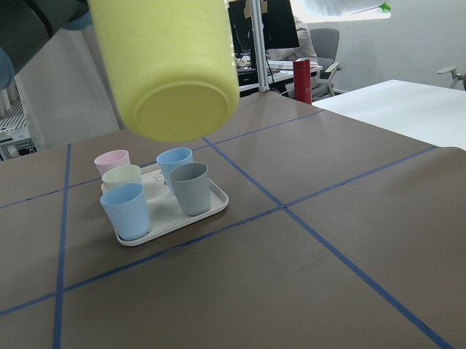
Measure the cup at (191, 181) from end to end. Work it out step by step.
Actual span: about 10.3 cm
Edge pixels: (185, 163), (202, 213)
Apparent span = sqrt((202 - 185)^2 + (213 - 163)^2) = 53 px
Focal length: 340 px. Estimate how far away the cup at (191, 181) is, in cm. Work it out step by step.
Depth = focal length * actual span / apparent span = 340 * 10.3 / 53 = 66.1 cm
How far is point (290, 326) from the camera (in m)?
0.40
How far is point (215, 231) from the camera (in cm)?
59.5
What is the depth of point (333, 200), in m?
0.62
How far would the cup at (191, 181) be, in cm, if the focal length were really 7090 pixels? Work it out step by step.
Depth = focal length * actual span / apparent span = 7090 * 10.3 / 53 = 1377.9 cm
